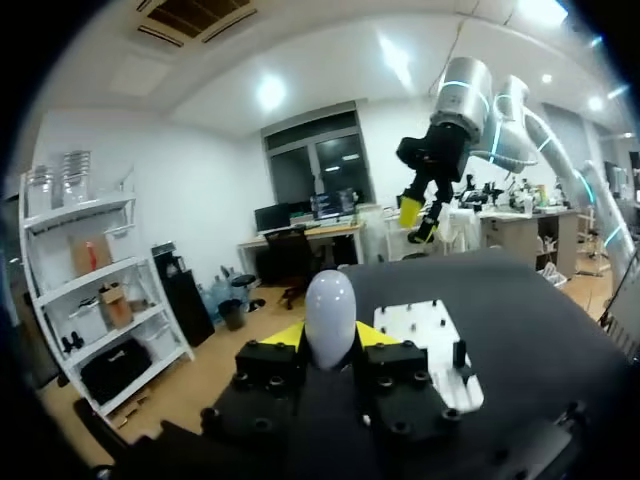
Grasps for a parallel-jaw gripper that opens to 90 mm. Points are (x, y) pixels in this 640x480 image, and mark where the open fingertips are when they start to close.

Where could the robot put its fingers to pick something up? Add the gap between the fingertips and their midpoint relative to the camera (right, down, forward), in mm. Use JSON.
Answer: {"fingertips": [[448, 352], [474, 385]], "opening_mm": 82, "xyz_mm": [186, 174, 217]}

